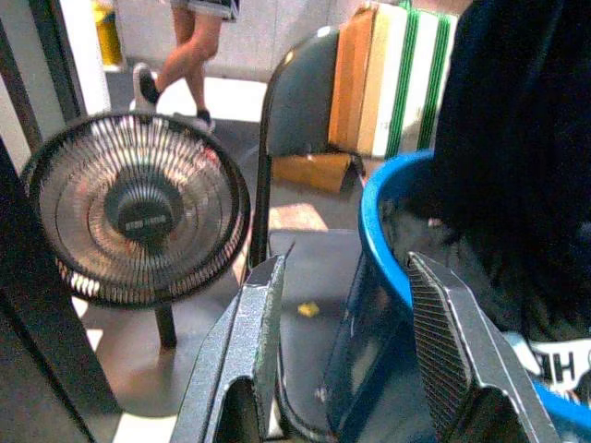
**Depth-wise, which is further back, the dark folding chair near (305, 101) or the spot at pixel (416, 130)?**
the dark folding chair near (305, 101)

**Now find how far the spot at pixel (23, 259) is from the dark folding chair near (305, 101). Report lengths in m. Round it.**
0.37 metres

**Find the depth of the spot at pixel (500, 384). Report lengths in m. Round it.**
0.07 metres

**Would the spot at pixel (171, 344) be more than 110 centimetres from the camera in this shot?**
no

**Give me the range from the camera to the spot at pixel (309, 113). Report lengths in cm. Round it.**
49 centimetres

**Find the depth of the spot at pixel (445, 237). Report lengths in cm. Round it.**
33 centimetres

